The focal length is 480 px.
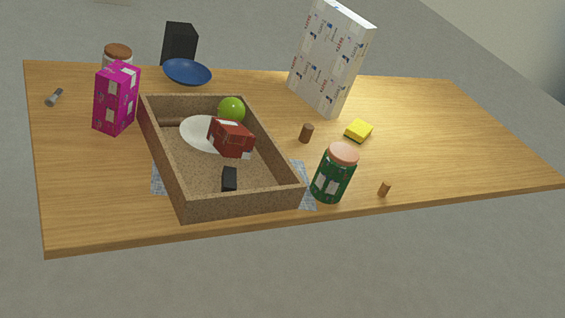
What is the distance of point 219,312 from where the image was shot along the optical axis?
74.33 inches

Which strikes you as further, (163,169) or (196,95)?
(196,95)

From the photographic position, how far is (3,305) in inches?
65.49

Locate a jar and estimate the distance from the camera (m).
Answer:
[334,173], 1.169 m

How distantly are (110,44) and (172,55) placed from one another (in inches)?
58.90

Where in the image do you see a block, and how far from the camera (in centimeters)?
(229, 179), 115.0 centimeters

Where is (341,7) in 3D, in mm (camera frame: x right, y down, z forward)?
(179, -461, 1467)

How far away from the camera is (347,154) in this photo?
117.3 cm

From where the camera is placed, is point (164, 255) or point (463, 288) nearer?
point (164, 255)

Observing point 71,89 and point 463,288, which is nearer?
point 71,89

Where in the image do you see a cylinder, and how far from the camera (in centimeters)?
(306, 133), 140.0 centimeters

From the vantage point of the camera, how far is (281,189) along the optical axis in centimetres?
110.8

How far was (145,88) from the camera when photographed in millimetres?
1405

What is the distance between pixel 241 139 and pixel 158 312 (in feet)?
3.171

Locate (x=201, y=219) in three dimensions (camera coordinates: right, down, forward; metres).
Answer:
(-0.177, 0.133, 1.052)

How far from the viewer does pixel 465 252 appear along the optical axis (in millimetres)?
2623

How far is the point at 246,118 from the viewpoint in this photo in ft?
4.479

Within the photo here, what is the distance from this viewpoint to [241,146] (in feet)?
3.873

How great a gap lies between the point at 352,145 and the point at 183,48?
5.377 feet

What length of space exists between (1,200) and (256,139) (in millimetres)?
1311
